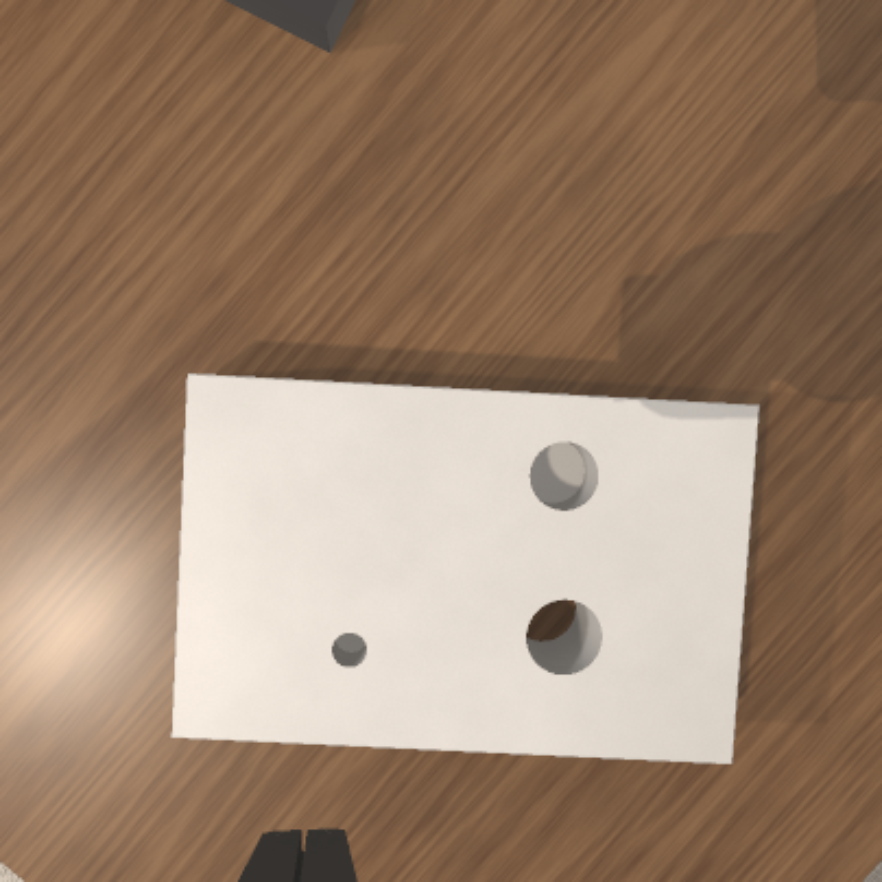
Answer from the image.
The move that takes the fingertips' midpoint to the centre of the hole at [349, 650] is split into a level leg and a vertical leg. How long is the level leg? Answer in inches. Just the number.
1
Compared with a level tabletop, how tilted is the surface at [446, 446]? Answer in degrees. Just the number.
0
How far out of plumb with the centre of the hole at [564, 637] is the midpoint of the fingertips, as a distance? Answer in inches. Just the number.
3
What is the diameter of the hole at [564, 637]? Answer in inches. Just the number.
1
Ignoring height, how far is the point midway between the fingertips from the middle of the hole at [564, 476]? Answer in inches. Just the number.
3
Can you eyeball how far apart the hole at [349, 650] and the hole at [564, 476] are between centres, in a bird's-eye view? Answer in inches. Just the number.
3
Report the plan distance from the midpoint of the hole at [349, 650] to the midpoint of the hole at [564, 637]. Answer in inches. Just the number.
3
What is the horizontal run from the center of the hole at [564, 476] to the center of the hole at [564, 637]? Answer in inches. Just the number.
2
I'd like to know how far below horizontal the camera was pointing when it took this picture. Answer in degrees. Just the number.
85
